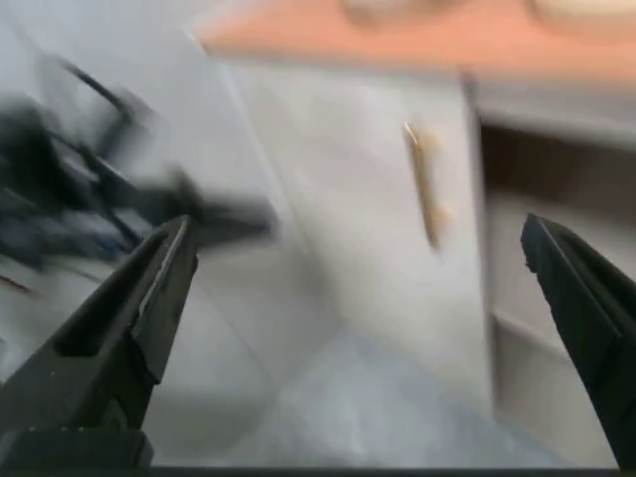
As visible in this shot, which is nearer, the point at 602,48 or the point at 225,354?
the point at 602,48

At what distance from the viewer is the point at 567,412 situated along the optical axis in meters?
0.691

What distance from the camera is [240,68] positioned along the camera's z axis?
1.974ft

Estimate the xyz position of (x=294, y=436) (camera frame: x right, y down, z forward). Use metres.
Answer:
(-0.051, 0.440, 0.967)

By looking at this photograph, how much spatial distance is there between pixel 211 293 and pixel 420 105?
0.560 meters

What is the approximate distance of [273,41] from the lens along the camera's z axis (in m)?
0.489

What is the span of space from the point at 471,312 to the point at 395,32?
0.355m

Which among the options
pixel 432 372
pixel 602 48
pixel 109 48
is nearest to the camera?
pixel 602 48

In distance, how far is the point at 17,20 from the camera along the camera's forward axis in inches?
20.45

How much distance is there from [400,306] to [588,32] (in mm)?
517

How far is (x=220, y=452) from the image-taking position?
1.001 m

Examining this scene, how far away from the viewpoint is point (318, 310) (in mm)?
1000

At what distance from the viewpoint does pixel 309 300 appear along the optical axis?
3.171 feet

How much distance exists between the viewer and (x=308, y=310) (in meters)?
0.980

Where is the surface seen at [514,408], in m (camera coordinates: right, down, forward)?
(0.334, 0.289, 0.725)

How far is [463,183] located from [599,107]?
152mm

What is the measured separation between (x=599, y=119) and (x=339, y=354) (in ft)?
2.874

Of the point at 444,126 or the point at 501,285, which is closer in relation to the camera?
the point at 444,126

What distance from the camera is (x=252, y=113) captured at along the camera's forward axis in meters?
0.671

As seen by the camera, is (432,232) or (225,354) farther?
(225,354)

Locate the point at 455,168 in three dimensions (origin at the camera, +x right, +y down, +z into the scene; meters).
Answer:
(0.131, -0.066, 0.409)

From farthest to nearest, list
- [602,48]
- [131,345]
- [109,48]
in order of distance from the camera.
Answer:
1. [109,48]
2. [602,48]
3. [131,345]

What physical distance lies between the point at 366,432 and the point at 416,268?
48.3 centimetres
